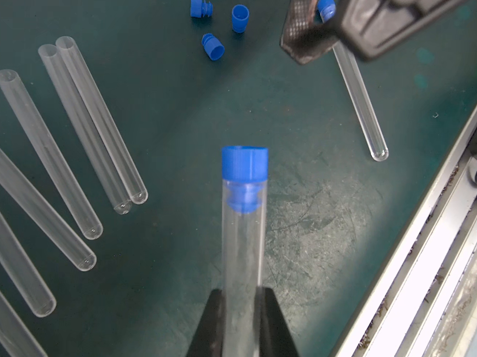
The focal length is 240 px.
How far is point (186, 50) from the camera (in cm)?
22.6
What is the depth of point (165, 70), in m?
0.220
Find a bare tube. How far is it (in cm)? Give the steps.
Position in the image: (71, 100)
Endpoints: (44, 44), (126, 212)
Size in pixels = √((126 - 44)² + (212 - 44)²) = 187 px
Actual size ≈ 15.8 cm
Distance from the camera = focal length × actual size / size in pixels = 240 × 15.8 / 187 = 20.3 cm
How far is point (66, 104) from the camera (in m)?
0.204
